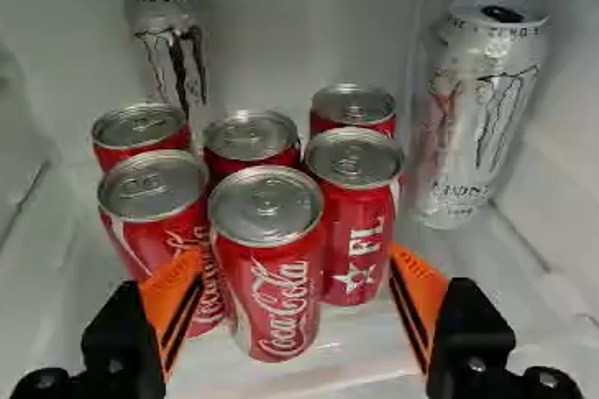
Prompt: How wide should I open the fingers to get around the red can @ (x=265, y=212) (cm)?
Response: Approximately 4.6 cm

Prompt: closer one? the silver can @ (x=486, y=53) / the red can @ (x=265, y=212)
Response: The red can

